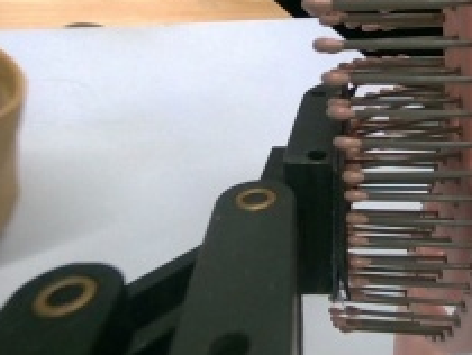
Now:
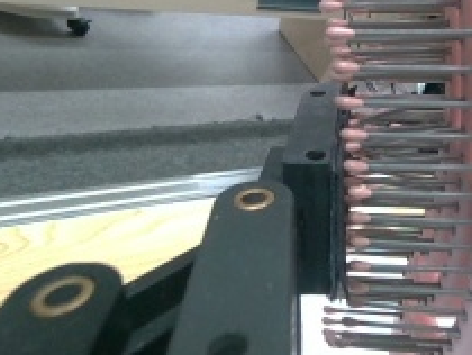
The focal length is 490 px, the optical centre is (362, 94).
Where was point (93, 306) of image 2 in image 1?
on the gripper
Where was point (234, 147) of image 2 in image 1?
hidden
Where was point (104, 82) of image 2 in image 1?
out of view
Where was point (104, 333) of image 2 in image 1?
on the gripper
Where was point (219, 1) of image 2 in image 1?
out of view
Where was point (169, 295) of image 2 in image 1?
on the gripper
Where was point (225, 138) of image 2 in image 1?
out of view
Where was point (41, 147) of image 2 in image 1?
out of view
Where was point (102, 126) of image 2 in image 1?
out of view
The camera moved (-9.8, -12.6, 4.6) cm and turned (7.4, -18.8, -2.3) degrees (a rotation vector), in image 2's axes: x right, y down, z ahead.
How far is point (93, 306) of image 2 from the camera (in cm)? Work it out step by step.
Match in image 1: it moves with the camera, so can't triangulate
Estimated depth ~ 5.6 cm
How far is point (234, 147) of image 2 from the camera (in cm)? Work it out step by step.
Match in image 1: hidden, so can't triangulate
Estimated depth ~ 142.3 cm
